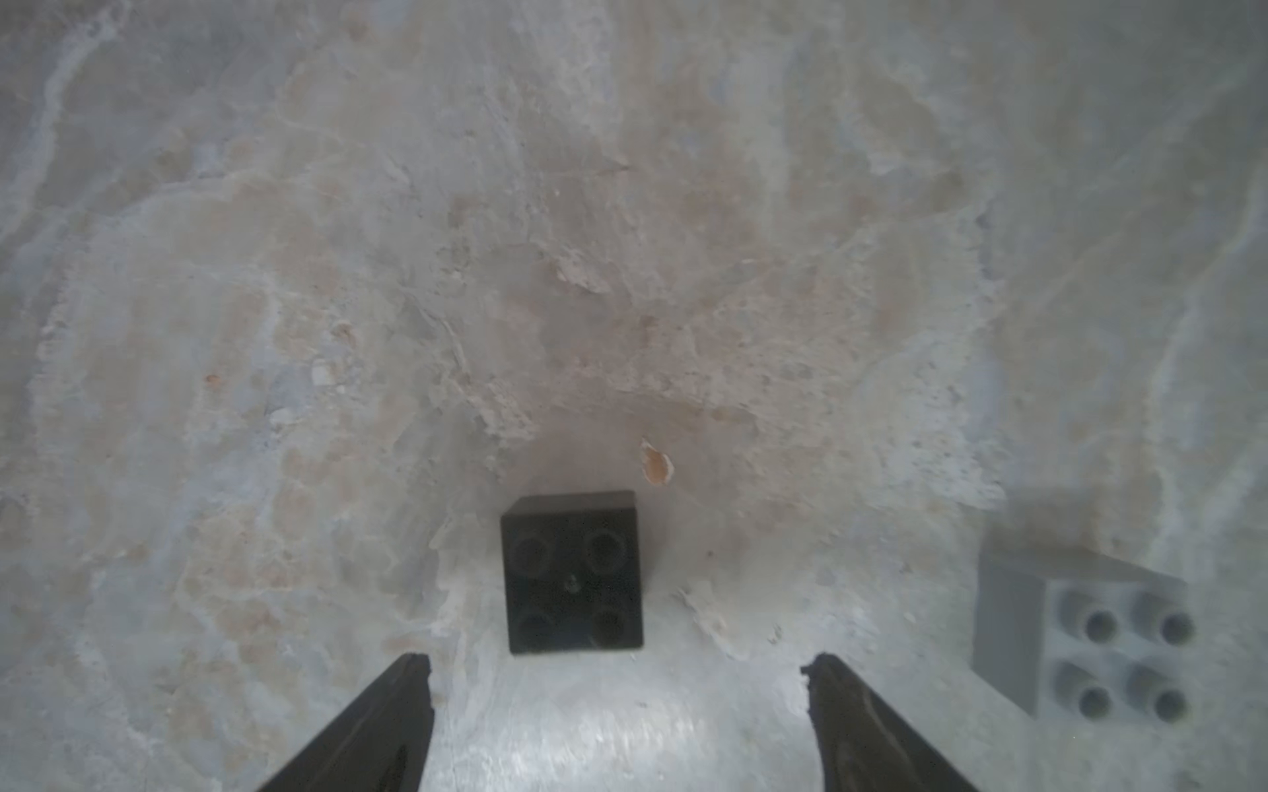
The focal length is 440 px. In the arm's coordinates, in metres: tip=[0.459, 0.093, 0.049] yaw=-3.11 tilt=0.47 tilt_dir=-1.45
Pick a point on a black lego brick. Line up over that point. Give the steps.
Black lego brick: pixel (570, 537)
Going straight down, the gripper lands at: (619, 648)
Gap right in the image ≈ -0.011 m
Gap up in the image ≈ 0.024 m
Image right, in the arm's axes = (cos(yaw), sin(yaw)) = (cos(-3.11), sin(-3.11)) = (-1.000, -0.032)
Image up, in the arm's axes = (-sin(yaw), cos(yaw)) = (0.032, -1.000)
Move = gap right × image right + gap up × image up = -0.011 × (-1.000, -0.032) + 0.024 × (0.032, -1.000) = (0.012, -0.024) m
Target = tip + move = (0.459, 0.093) + (0.012, -0.024) = (0.471, 0.069) m
Length of the move = √(0.012² + (-0.024)²) = 0.027 m
Already lined up (within 0.02 m)? 0.027 ≥ 0.02, so no
